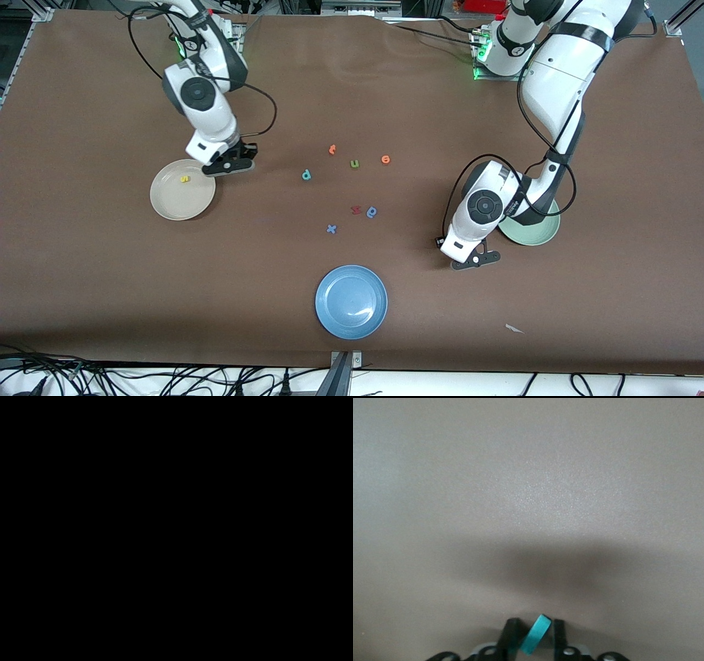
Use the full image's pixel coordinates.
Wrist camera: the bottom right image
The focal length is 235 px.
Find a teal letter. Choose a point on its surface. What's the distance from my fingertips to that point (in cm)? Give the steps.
Where the fingertips would meet: pixel (533, 633), depth ≈ 16.4 cm
Teal letter: pixel (536, 634), depth ≈ 14.8 cm
Ahead = object depth − fingertip depth = 14.8 − 16.4 = -1.6 cm
Right of the fingertips ≈ 0.2 cm
Down from the fingertips ≈ -0.6 cm
Distance = √(ahead² + right² + down²) = √((-1.6)² + 0.2² + (-0.6)²) = 1.7 cm
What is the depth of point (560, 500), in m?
0.15
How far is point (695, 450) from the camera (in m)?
0.14
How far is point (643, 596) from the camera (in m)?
0.15
